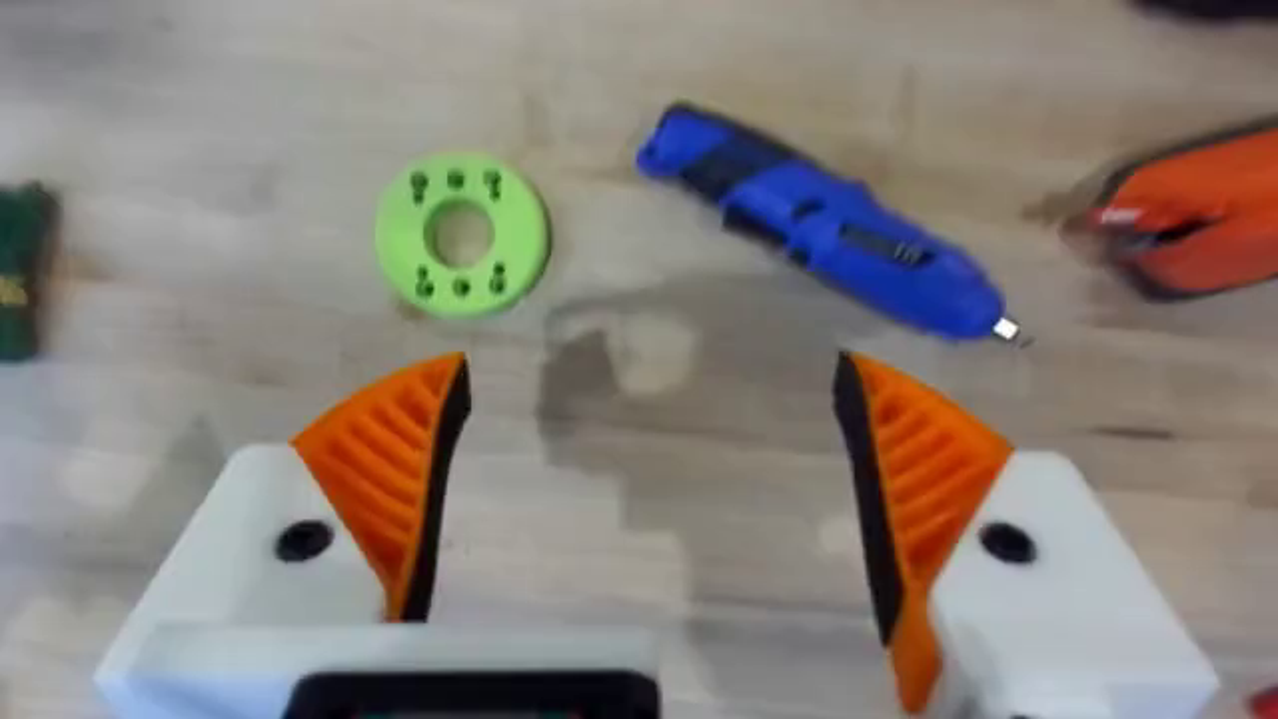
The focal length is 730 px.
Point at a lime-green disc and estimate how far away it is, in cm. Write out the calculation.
Location: (460, 178)
Opposite edges: (376, 235), (548, 235)
Size in the image = 548 − 376 = 172 px
Real size ≈ 9.0 cm
Distance = focal length × real size / size in the image = 730 × 9.0 / 172 = 38.2 cm
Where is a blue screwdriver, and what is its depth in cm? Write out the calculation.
Location: (787, 202)
Opposite edges: (656, 128), (1021, 330)
Size in the image = √((1021 − 656)² + (330 − 128)²) = 417 px
Real size ≈ 22.5 cm
Distance = focal length × real size / size in the image = 730 × 22.5 / 417 = 39.4 cm
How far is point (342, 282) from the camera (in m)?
0.400
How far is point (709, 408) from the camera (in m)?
0.404
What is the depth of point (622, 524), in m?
0.402
